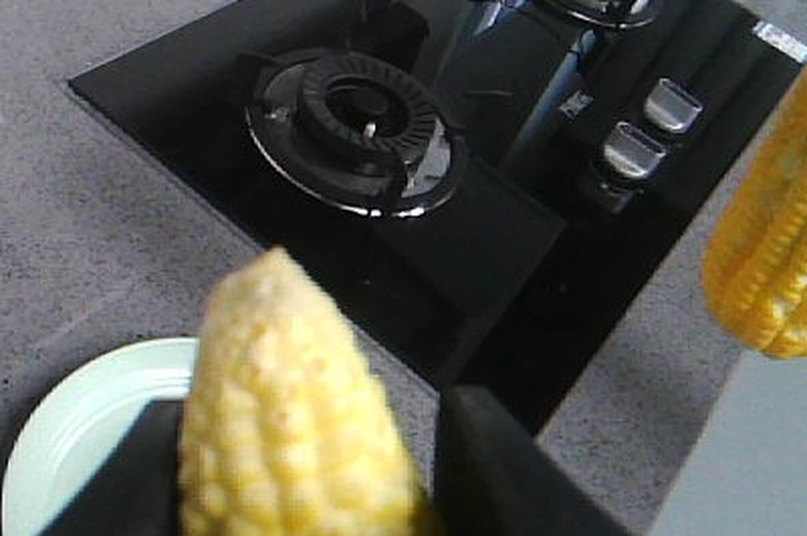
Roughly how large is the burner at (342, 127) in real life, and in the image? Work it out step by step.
Real span ≈ 16.6 cm
Endpoints: (253, 98), (460, 167)
Span in pixels = sqrt((460 - 253)^2 + (167 - 98)^2) = 218 px
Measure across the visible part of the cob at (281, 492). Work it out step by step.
Real span ≈ 2.3 cm
Endpoints: (180, 492), (424, 492)
Span in pixels = 424 - 180 = 244 px
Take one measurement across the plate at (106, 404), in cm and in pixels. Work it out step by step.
Real span ≈ 12.8 cm
Endpoints: (1, 504), (175, 339)
Span in pixels = sqrt((175 - 1)^2 + (504 - 339)^2) = 240 px
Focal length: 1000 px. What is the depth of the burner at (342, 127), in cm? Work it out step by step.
Distance from the camera = focal length * real span / span in pixels = 1000 * 16.6 / 218 = 76.1 cm
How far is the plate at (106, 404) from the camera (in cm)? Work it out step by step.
Distance from the camera = focal length * real span / span in pixels = 1000 * 12.8 / 240 = 53.3 cm
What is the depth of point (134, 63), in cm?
74.8
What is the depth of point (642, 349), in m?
0.704
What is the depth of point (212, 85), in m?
0.760
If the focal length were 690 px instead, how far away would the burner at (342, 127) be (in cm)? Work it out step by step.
Distance from the camera = focal length * real span / span in pixels = 690 * 16.6 / 218 = 52.5 cm
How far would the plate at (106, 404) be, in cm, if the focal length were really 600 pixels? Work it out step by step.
Distance from the camera = focal length * real span / span in pixels = 600 * 12.8 / 240 = 32.0 cm
